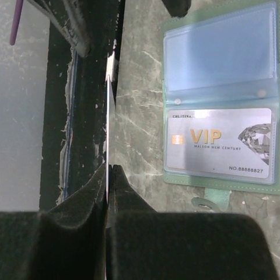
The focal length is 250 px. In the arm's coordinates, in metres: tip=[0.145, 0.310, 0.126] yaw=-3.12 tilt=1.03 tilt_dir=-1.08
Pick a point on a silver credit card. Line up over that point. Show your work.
Silver credit card: at (218, 143)
Where the gripper would land: (185, 158)
Gap right in the picture ≈ 0.030 m
Gap up in the picture ≈ 0.015 m
Picture right, in the arm's axes = (cos(yaw), sin(yaw)) = (cos(-3.12), sin(-3.12)) = (-1.000, -0.022)
Picture up, in the arm's axes = (-sin(yaw), cos(yaw)) = (0.022, -1.000)
Move = gap right × picture right + gap up × picture up = 0.030 × (-1.000, -0.022) + 0.015 × (0.022, -1.000) = (-0.030, -0.016) m
Goal = tip + move = (0.145, 0.310) + (-0.030, -0.016) = (0.115, 0.294) m
Length of the move = √((-0.030)² + (-0.016)²) = 0.034 m
Already lined up (within 0.02 m)? 0.034 ≥ 0.02, so no
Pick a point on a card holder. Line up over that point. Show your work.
Card holder: at (225, 52)
Where the gripper would land: (185, 158)
Gap right in the picture ≈ 0.038 m
Gap up in the picture ≈ 0.089 m
Picture right, in the arm's axes = (cos(yaw), sin(yaw)) = (cos(-3.12), sin(-3.12)) = (-1.000, -0.022)
Picture up, in the arm's axes = (-sin(yaw), cos(yaw)) = (0.022, -1.000)
Move = gap right × picture right + gap up × picture up = 0.038 × (-1.000, -0.022) + 0.089 × (0.022, -1.000) = (-0.036, -0.090) m
Goal = tip + move = (0.145, 0.310) + (-0.036, -0.090) = (0.109, 0.220) m
Length of the move = √((-0.036)² + (-0.090)²) = 0.097 m
Already lined up (within 0.02 m)? 0.097 ≥ 0.02, so no
